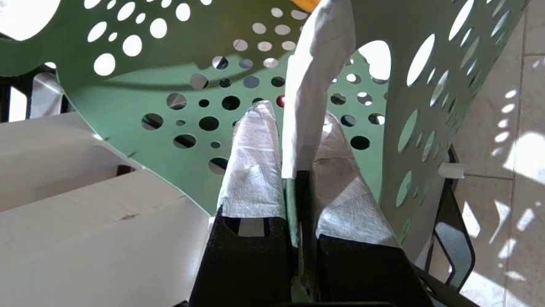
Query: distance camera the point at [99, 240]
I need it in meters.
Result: 0.25
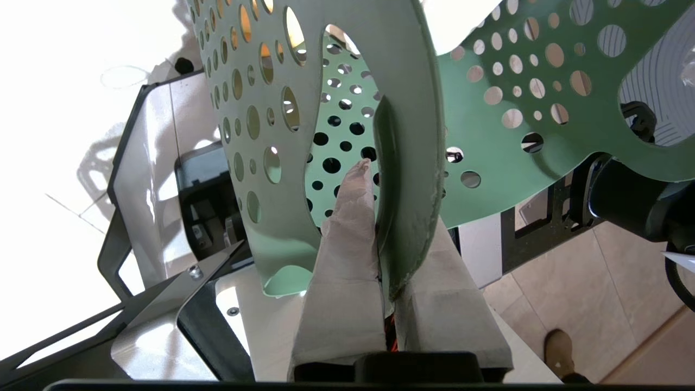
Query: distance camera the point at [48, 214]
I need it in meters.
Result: 0.70
